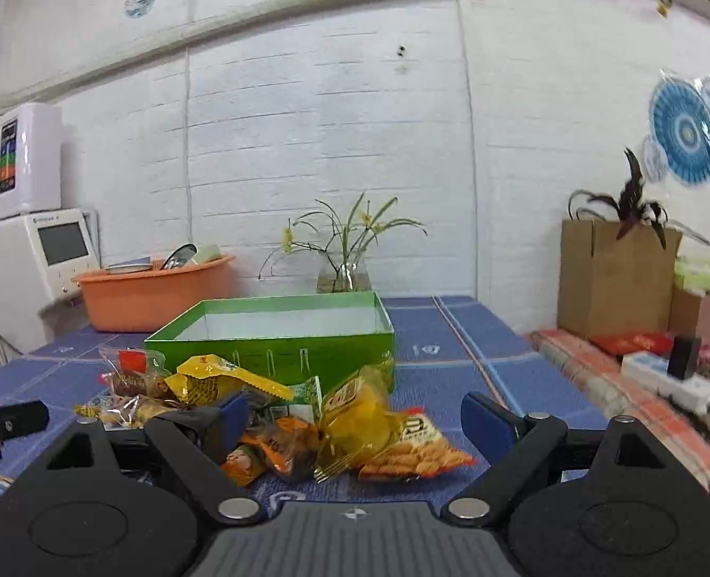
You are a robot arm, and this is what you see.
> The point at 267,46 to the point at 283,88, how far, in cm?
I get 12 centimetres.
> The point at 270,179 to the point at 184,286, how far, in cm?
I get 33 centimetres.
> The point at 344,45 to the point at 427,467, how far, in cm?
I get 86 centimetres.
> So how far away from us is the point at 344,45 in this picture, in cm?
It's 77 centimetres away.
